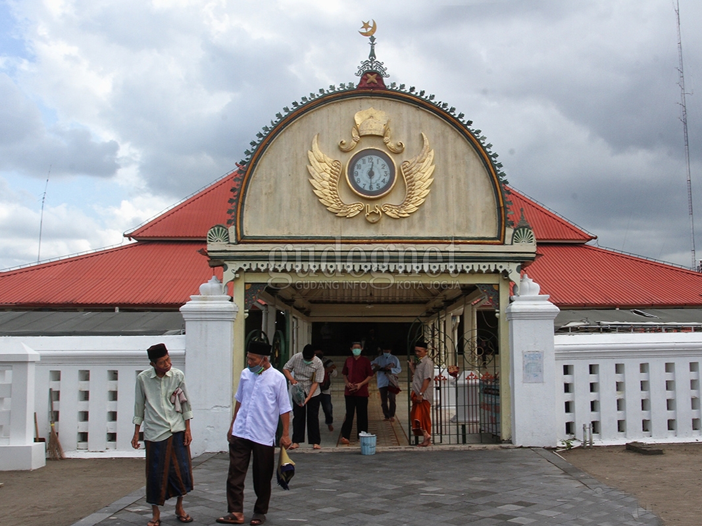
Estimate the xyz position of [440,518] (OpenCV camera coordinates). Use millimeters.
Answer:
(750, 2141, 5545)

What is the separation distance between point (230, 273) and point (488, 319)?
687 inches

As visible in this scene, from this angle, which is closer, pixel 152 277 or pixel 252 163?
pixel 252 163

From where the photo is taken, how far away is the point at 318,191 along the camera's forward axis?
367 inches

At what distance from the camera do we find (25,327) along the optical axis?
16.2m

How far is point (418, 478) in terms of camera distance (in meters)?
7.07

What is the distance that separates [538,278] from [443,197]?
13214mm

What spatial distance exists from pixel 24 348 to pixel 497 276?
244 inches

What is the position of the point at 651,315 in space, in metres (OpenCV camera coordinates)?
(8.16, 1.44, 17.89)

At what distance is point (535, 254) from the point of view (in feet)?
30.5

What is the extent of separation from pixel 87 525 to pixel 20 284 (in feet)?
56.3

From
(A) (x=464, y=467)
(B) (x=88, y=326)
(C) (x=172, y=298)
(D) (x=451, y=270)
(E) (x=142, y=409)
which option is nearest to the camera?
(E) (x=142, y=409)

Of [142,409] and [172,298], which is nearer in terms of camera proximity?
[142,409]

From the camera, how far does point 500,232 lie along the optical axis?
9.31m

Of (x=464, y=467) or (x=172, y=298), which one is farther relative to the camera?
(x=172, y=298)

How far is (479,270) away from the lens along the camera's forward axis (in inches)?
363

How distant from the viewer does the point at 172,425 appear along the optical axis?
559cm

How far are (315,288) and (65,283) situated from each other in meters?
12.1

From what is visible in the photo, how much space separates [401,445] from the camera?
9784 mm

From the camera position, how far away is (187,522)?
554 centimetres

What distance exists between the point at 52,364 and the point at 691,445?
8.68 metres

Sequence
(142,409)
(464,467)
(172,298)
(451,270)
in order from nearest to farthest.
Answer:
(142,409) < (464,467) < (451,270) < (172,298)

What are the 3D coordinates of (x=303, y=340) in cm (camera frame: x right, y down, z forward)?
(-142, 232, 1994)
